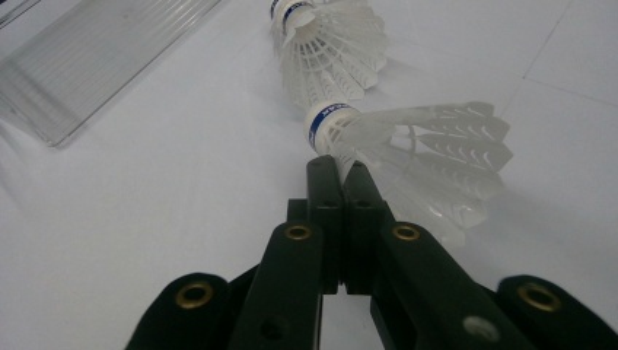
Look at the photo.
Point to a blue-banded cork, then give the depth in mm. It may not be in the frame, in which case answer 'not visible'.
(330, 121), 135 millimeters

